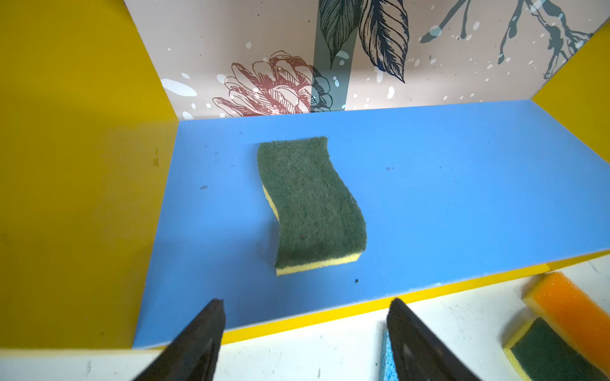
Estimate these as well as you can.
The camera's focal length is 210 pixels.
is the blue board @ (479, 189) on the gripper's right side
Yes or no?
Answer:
Yes.
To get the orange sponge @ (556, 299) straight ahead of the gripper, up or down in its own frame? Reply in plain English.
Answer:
It's down.
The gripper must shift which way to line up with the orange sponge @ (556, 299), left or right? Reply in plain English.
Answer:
I'd say right.
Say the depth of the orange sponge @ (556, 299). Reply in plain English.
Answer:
That's 11.2 inches.
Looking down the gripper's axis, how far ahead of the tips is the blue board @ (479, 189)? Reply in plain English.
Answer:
Around 5.1 inches forward.
